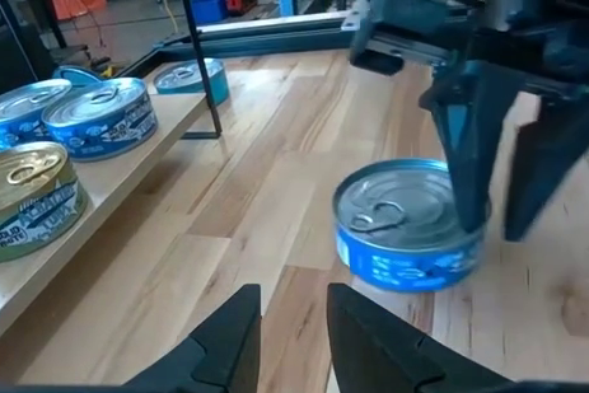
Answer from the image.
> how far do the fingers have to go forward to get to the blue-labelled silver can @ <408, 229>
10.7 centimetres.
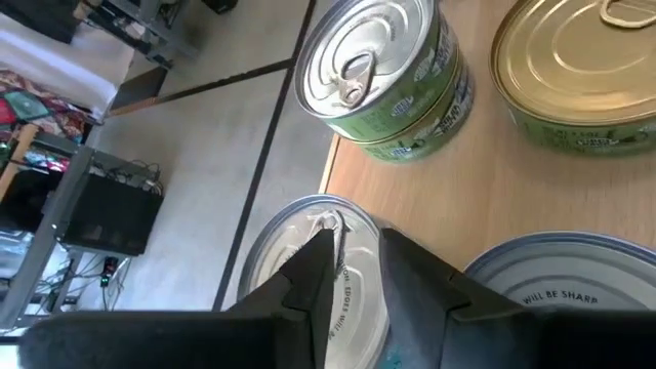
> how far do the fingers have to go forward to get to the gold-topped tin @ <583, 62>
4.4 centimetres.
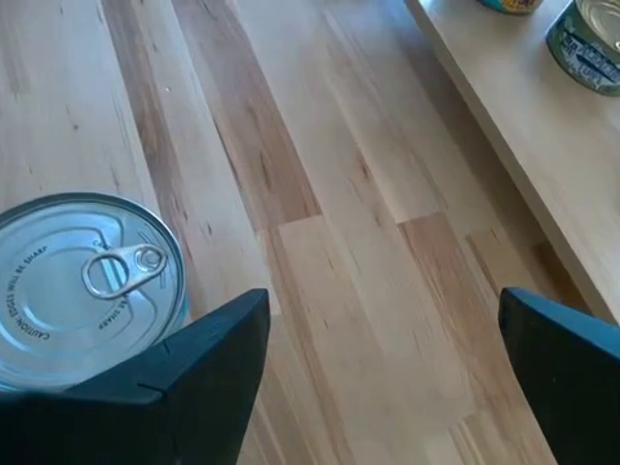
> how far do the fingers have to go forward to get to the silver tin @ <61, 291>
5.3 centimetres.
